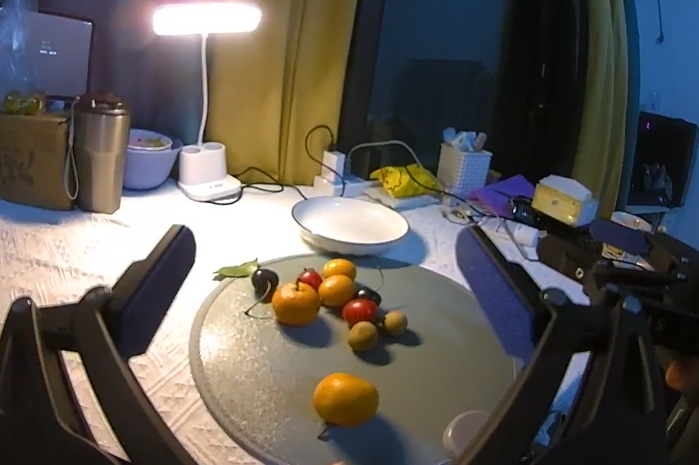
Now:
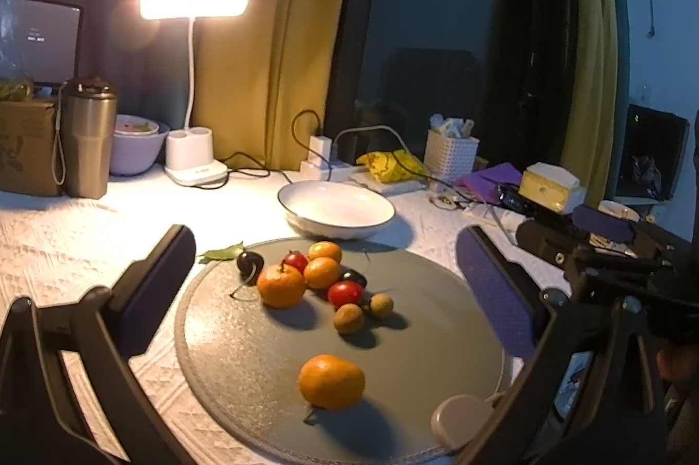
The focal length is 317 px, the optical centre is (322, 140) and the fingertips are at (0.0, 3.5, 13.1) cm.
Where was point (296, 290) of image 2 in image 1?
[310, 308]
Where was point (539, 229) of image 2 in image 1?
[560, 245]
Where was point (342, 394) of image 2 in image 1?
[355, 411]
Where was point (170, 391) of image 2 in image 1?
[184, 407]
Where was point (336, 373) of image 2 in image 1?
[350, 391]
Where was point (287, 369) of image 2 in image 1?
[301, 386]
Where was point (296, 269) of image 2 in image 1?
[310, 287]
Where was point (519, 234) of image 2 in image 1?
[540, 250]
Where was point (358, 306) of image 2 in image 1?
[372, 323]
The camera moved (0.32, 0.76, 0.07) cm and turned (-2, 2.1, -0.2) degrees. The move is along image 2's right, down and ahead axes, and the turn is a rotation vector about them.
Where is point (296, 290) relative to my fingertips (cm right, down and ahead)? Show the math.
Match in image 1: (310, 308)
Lens distortion: too large to triangulate
Depth ≈ 25.6 cm
Right of the camera ≈ -2.4 cm
Down from the camera ≈ 13.2 cm
From the fingertips = (right, down, depth) − fingertips = (-2.4, 13.2, 25.6) − (0.0, 3.5, 13.1) = (-2.4, 9.7, 12.5) cm
Between the fingers? no
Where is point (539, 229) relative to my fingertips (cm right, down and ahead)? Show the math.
Match in image 1: (560, 245)
Lens distortion: too large to triangulate
Depth ≈ 14.4 cm
Right of the camera ≈ 12.4 cm
Down from the camera ≈ 5.1 cm
From the fingertips = (right, down, depth) − fingertips = (12.4, 5.1, 14.4) − (0.0, 3.5, 13.1) = (12.4, 1.6, 1.3) cm
Between the fingers? no
